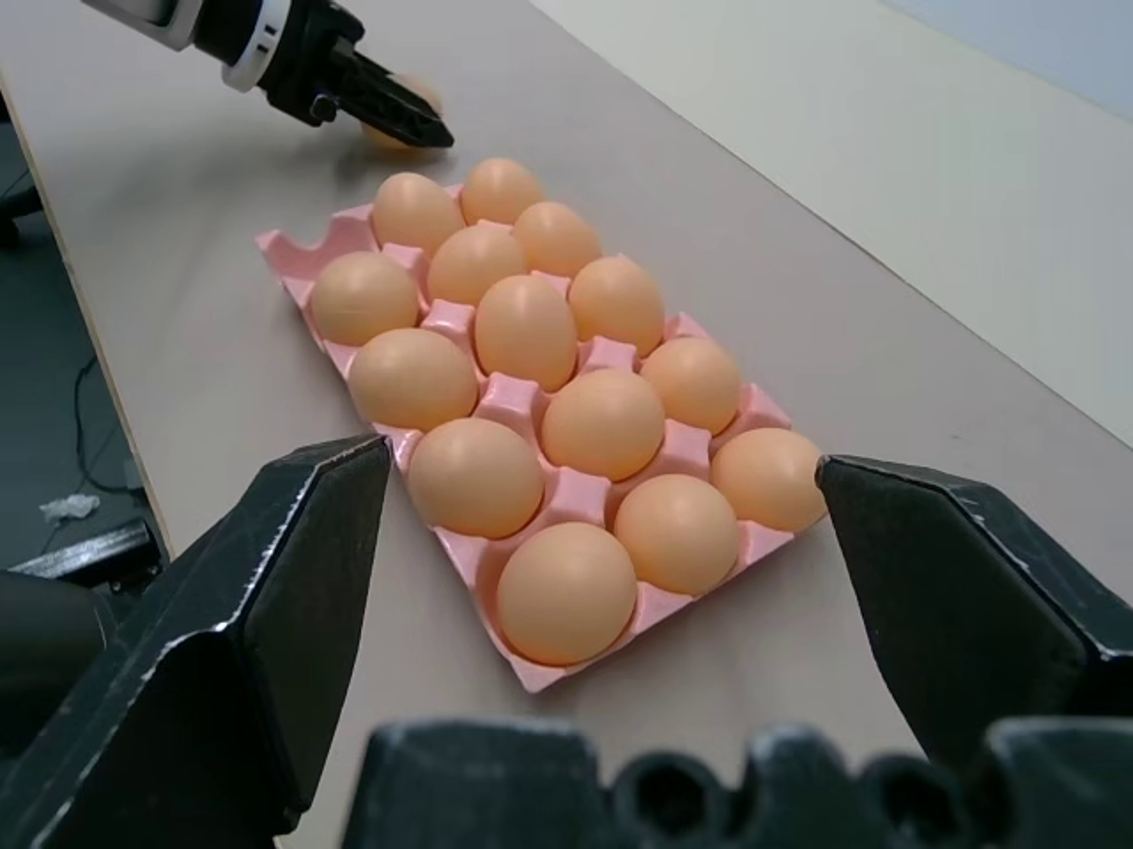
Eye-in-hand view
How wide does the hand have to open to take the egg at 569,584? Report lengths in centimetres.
About 4.3 cm across.
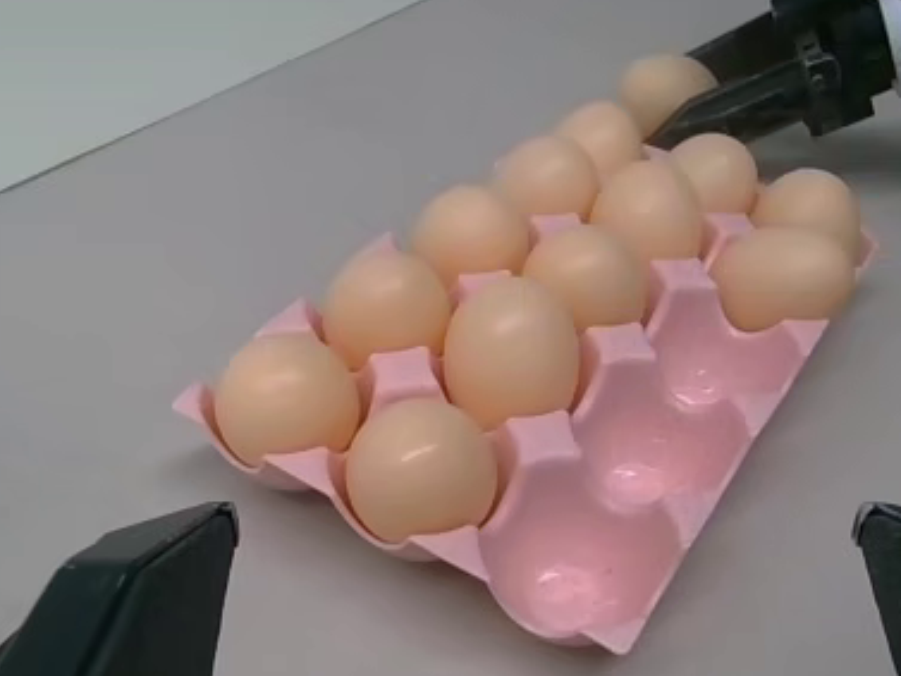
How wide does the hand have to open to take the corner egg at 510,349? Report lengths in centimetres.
About 3.7 cm across.
